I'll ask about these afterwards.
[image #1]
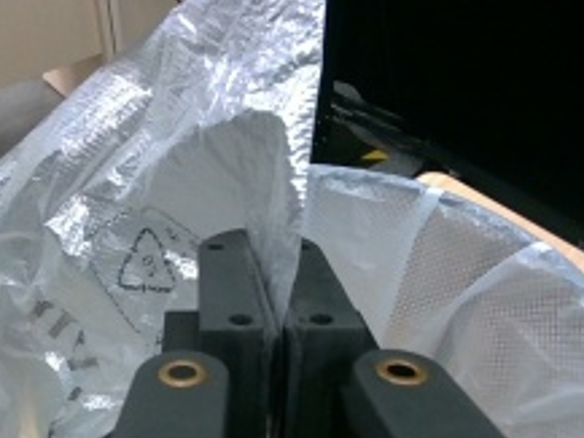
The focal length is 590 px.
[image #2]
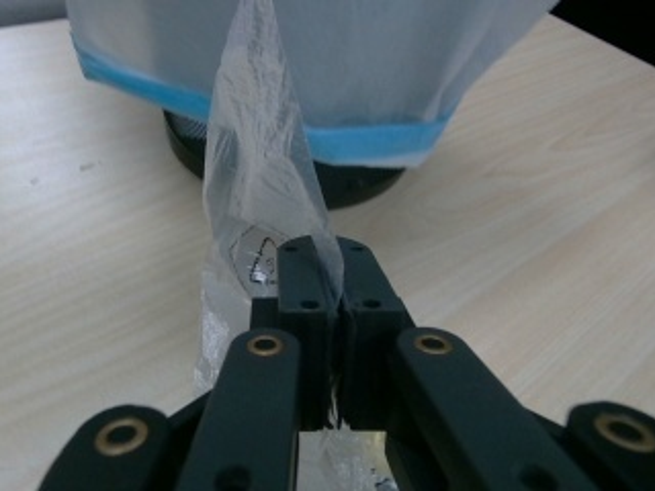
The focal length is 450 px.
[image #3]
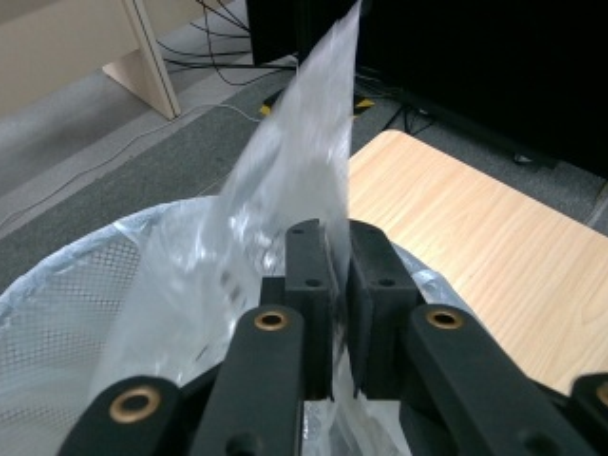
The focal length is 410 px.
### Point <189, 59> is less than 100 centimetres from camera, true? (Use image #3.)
No.

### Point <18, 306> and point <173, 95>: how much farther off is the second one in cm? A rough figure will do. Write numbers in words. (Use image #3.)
One hundred fifty-one centimetres.

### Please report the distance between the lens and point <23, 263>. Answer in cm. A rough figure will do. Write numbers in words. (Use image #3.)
One hundred thirty-four centimetres.

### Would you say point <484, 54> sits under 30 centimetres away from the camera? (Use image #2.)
Yes.

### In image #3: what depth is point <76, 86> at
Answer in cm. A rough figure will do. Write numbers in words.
One hundred ninety-seven centimetres.

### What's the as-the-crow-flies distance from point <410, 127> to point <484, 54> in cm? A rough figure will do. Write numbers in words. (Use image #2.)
Four centimetres.

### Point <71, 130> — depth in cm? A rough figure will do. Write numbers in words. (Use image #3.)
One hundred seventy-seven centimetres.

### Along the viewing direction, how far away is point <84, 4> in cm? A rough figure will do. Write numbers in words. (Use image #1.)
One hundred fifty-six centimetres.

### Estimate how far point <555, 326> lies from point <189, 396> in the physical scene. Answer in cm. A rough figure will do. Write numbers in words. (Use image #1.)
Twenty-five centimetres.

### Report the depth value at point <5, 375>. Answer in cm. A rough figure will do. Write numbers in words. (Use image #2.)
Nineteen centimetres.

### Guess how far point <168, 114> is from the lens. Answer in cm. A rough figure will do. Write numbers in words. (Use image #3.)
One hundred seventy-six centimetres.

